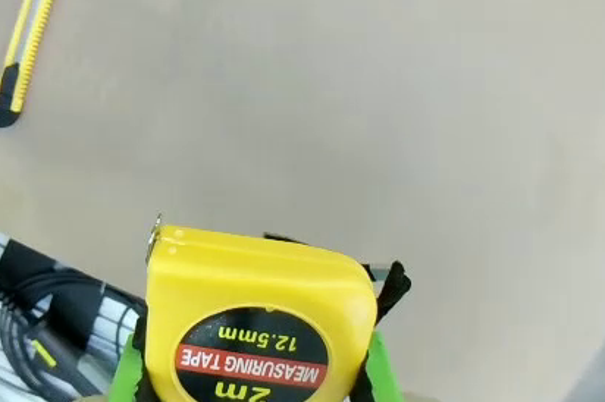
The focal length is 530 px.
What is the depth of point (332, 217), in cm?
42.6
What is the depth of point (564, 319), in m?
0.449
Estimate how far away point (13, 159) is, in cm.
42.0
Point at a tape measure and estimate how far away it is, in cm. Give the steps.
Location: (260, 323)
Edge pixels: (147, 321), (367, 352)
Apparent span = √((367 - 147)² + (352 - 321)²) = 222 px
True span ≈ 5.1 cm
Distance = focal length · true span / apparent span = 530 · 5.1 / 222 = 12.2 cm
